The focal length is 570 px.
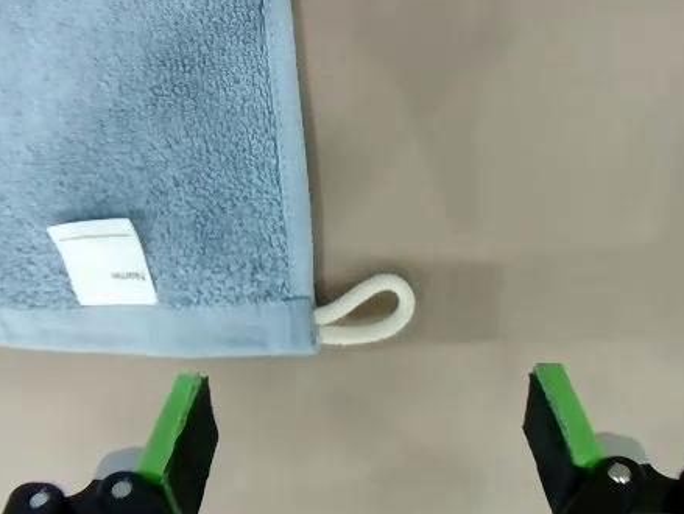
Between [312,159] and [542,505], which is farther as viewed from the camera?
[542,505]

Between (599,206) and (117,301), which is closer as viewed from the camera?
(599,206)

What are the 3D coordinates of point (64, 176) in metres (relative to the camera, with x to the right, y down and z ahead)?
(-0.090, -0.025, 0.167)

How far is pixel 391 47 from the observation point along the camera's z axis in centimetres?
14.8

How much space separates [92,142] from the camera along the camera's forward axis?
0.162 m

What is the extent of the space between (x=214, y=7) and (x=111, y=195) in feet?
0.220

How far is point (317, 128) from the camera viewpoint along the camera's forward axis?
0.518 ft

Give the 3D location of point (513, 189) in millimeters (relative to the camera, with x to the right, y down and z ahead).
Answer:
(51, -20, 162)

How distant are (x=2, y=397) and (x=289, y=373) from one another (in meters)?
0.130

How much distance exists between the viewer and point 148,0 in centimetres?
14.5

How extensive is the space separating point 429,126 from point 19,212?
0.138 metres

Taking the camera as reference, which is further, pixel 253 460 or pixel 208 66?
pixel 253 460

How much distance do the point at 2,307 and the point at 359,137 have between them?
0.484ft

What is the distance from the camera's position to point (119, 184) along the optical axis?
0.167m

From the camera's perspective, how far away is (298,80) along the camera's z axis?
153 millimetres

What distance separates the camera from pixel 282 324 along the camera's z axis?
18.3 centimetres

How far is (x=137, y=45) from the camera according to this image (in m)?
0.150
